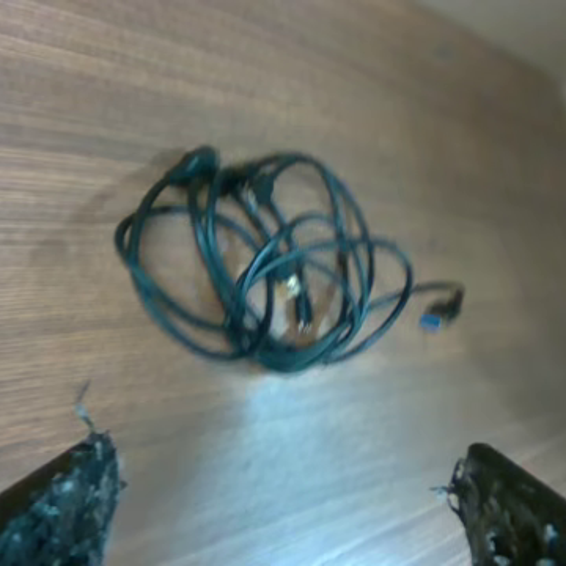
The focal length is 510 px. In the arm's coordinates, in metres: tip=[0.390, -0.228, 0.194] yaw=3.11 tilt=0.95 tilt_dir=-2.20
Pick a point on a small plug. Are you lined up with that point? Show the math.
Small plug: pixel (444, 312)
Where the gripper would land if it went straight down: (33, 441)
Error right in the image ≈ 0.347 m
Error up in the image ≈ 0.118 m
Image right, in the arm's axes = (cos(yaw), sin(yaw)) = (cos(3.11), sin(3.11)) = (-1.000, 0.032)
Image up, in the arm's axes = (-sin(yaw), cos(yaw)) = (-0.032, -1.000)
Move = error right × image right + error up × image up = 0.347 × (-1.000, 0.032) + 0.118 × (-0.032, -1.000) = (-0.351, -0.107) m
New position = tip + move = (0.390, -0.228) + (-0.351, -0.107) = (0.039, -0.335) m
Length of the move = √((-0.351)² + (-0.107)²) = 0.367 m
Lined up (within 0.02 m)? 0.367 ≥ 0.02, so no
